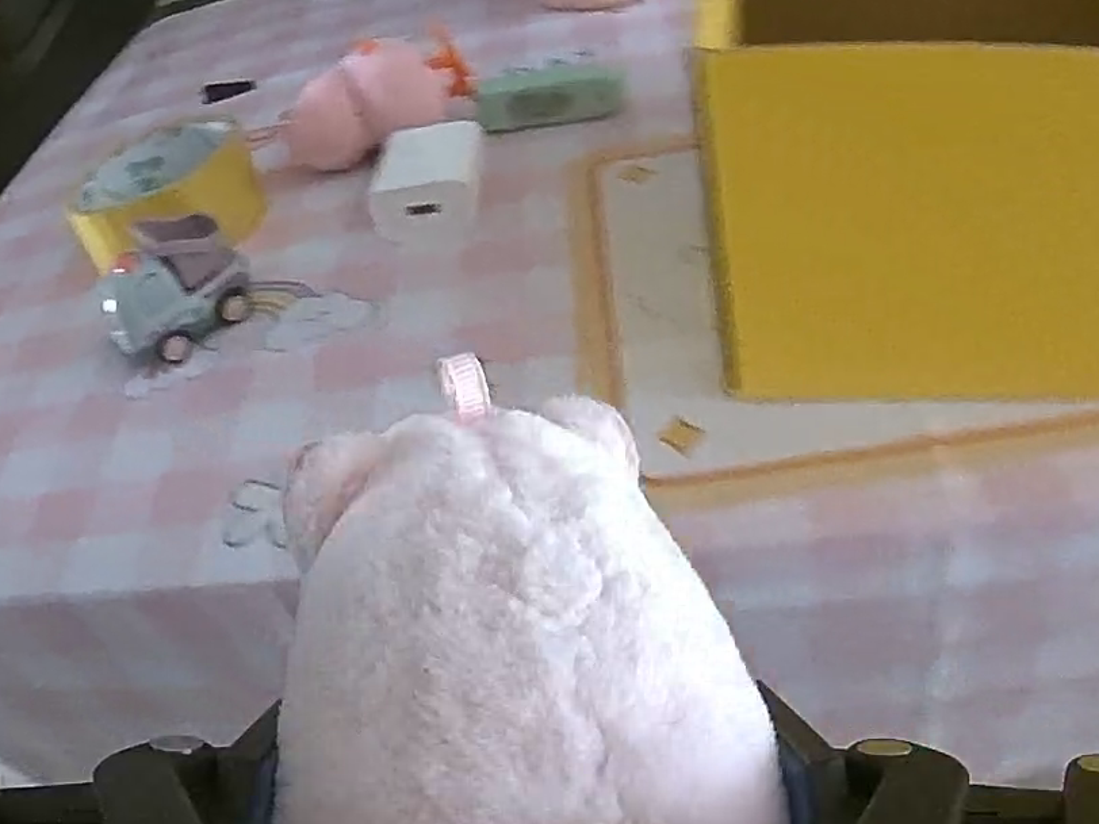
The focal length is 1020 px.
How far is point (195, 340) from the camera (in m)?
0.39
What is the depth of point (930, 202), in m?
0.25
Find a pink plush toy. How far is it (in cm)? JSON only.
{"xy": [528, 755], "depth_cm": 9.0}
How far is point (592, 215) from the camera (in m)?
0.40
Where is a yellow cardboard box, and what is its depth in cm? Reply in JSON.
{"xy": [1032, 133], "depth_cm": 22.3}
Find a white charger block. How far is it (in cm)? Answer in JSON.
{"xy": [422, 199], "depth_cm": 40.2}
